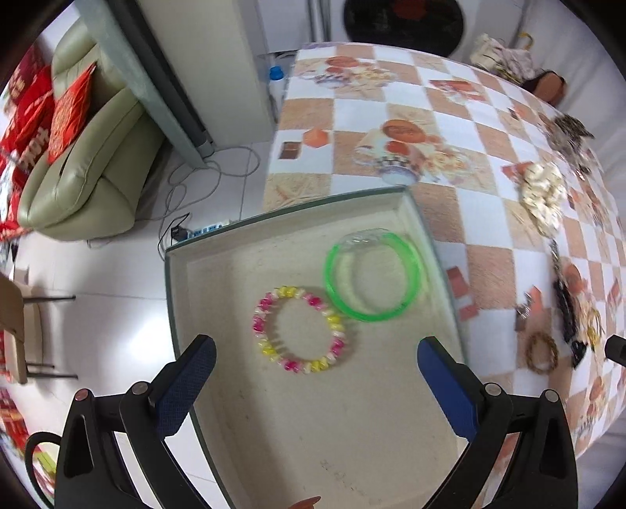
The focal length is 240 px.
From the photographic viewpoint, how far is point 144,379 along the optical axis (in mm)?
725

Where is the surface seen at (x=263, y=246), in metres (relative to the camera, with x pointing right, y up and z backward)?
(-0.046, 0.018, -0.209)

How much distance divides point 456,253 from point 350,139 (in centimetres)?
16.5

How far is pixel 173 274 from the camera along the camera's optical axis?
0.594ft

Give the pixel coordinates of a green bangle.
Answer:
(413, 274)

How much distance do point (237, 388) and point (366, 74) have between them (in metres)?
0.428

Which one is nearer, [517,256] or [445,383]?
[445,383]

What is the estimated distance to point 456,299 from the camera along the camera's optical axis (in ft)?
0.632

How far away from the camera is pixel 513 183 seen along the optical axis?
21.9 cm

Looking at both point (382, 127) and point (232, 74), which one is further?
point (232, 74)

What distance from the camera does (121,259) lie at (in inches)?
33.71

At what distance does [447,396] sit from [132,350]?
3.634 feet

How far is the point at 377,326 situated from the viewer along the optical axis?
0.187 meters

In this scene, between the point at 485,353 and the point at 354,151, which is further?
the point at 354,151

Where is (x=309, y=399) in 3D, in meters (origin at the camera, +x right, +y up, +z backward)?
(-0.005, -0.106, -0.174)

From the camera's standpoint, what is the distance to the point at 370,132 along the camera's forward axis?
0.794ft

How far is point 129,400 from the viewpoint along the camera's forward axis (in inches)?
2.11

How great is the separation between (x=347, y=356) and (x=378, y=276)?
7.1 centimetres
